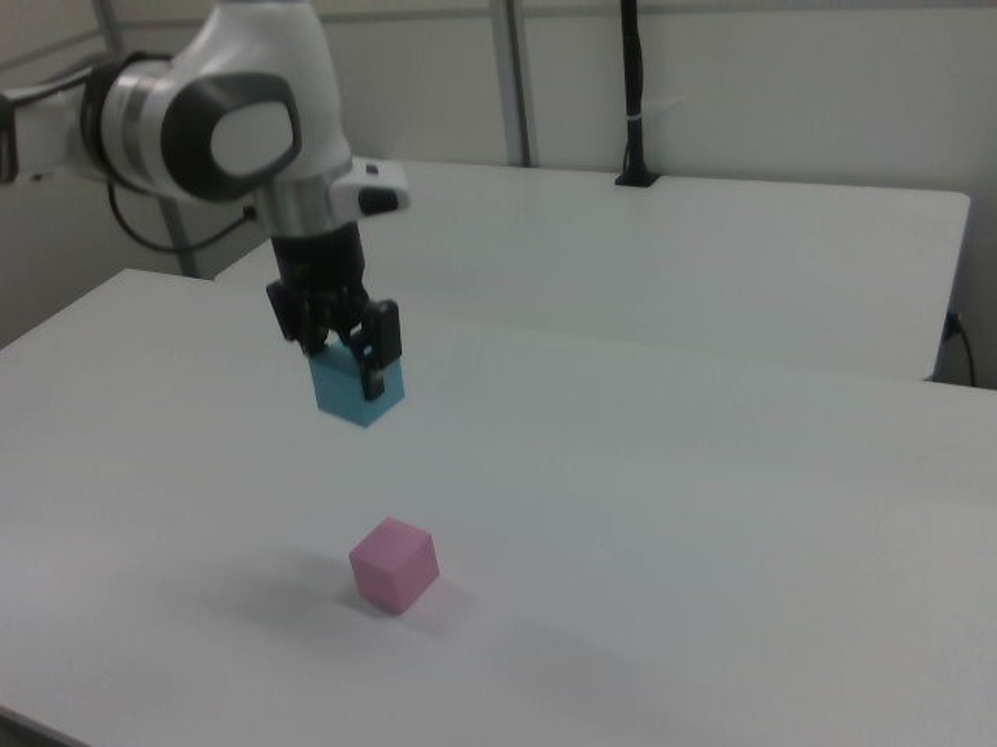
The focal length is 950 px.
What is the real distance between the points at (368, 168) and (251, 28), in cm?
15.1
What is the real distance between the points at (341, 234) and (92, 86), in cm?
21.6
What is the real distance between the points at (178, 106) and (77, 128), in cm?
10.8
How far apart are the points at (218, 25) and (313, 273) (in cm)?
20.7
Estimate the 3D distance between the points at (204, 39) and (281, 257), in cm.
18.9
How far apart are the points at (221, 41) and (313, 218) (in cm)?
15.1
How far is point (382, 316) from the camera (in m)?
0.813
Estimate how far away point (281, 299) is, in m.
0.877
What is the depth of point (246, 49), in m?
0.682
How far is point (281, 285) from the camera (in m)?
0.877
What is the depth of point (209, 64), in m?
0.666
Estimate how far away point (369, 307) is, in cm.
81.9
